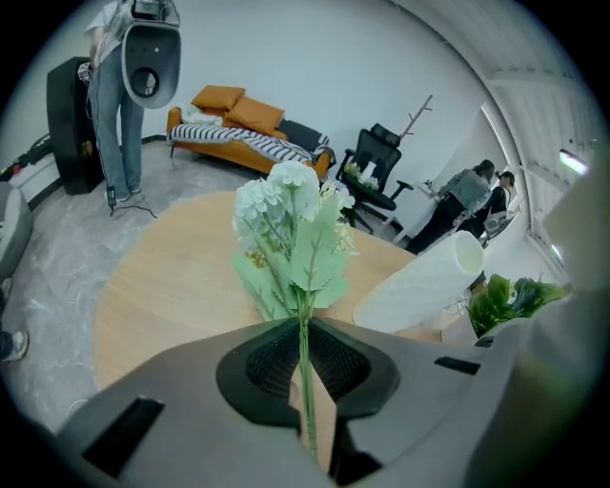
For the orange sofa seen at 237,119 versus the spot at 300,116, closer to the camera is the orange sofa seen at 237,119.
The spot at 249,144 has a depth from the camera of 1.043 m.
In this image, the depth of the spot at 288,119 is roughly 1.347 m.
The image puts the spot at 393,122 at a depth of 1.207 m.
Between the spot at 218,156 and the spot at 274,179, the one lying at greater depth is the spot at 218,156.
